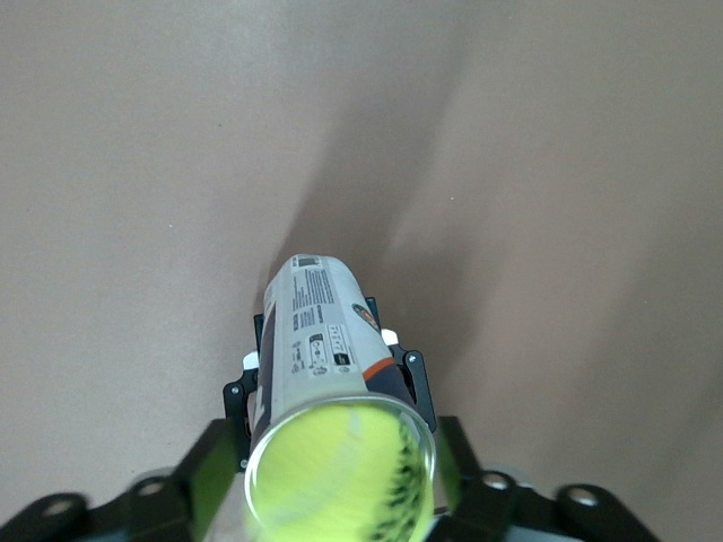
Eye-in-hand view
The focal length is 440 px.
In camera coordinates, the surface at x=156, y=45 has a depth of 11.3 in.
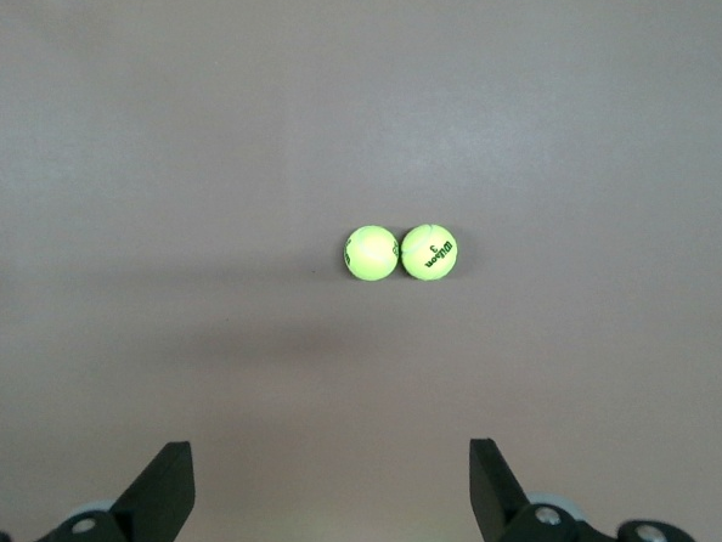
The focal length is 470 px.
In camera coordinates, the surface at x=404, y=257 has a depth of 22.6 in.
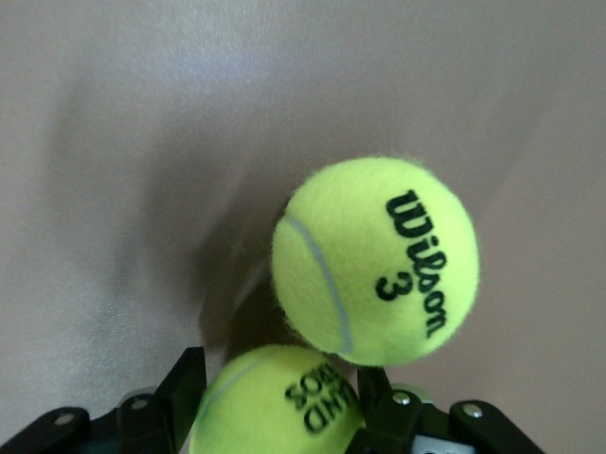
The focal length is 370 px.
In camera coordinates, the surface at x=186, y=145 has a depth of 5.3 in.
